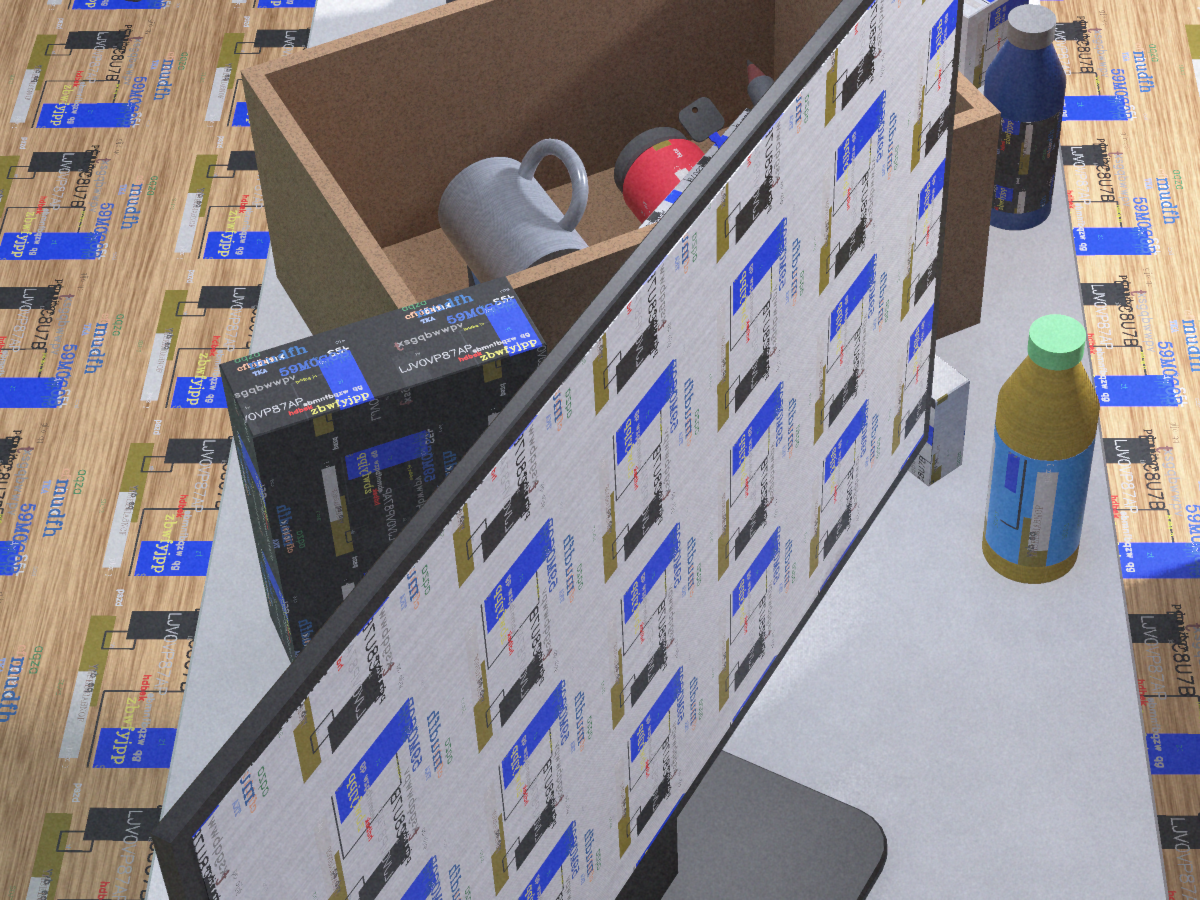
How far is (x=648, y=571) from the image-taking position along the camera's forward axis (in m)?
1.08

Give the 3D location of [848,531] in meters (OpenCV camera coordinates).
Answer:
(0.132, 0.043, 1.331)

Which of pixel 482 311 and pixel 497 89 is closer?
pixel 482 311

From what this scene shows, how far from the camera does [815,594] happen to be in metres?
1.32

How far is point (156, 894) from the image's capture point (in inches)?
51.98

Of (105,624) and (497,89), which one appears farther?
(105,624)

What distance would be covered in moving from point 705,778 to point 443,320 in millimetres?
283

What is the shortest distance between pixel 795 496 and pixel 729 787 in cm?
19.7

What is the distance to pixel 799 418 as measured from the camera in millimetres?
1190

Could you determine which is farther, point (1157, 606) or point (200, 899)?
point (1157, 606)

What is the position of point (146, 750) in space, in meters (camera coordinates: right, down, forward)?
(-0.404, 0.268, 2.234)

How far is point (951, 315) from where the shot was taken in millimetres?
1580

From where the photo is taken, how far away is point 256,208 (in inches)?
108.05

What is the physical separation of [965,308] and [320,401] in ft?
1.59

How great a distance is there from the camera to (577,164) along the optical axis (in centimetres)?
152.5

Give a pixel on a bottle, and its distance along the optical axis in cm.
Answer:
[1026,118], 159.1 cm

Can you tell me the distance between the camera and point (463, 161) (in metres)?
1.65

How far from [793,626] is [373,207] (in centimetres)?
48.8
